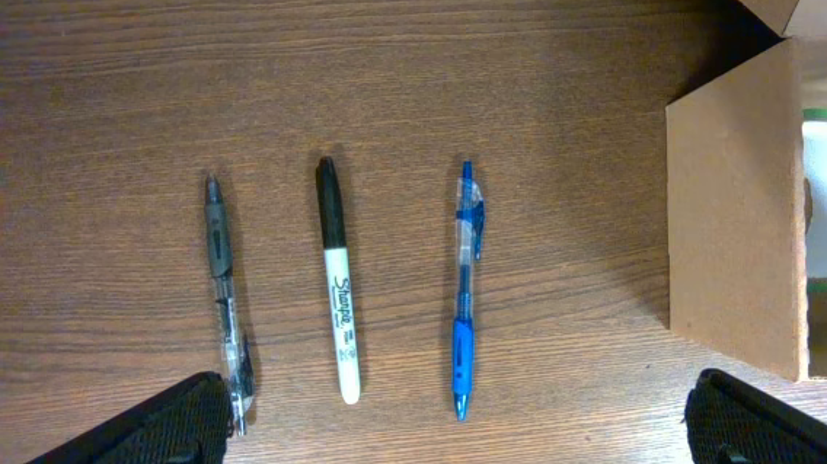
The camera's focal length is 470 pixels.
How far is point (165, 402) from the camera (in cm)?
7.7
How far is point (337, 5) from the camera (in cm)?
27.1
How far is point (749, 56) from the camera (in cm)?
28.1
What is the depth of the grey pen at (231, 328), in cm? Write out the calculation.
Actual size ≈ 13.8 cm
Edges: (210, 176), (245, 421)
Size in pixels = √((245 − 210)² + (421 − 176)²) = 247 px
Distance = focal length × actual size / size in pixels = 470 × 13.8 / 247 = 26.3 cm
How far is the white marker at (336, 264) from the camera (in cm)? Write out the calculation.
Actual size ≈ 13.7 cm
Edges: (325, 157), (352, 403)
Size in pixels = √((352 − 325)² + (403 − 157)²) = 247 px
Distance = focal length × actual size / size in pixels = 470 × 13.7 / 247 = 26.1 cm
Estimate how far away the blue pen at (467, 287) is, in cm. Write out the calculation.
Actual size ≈ 13.9 cm
Edges: (463, 419), (471, 172)
Size in pixels = √((471 − 463)² + (419 − 172)²) = 247 px
Distance = focal length × actual size / size in pixels = 470 × 13.9 / 247 = 26.4 cm
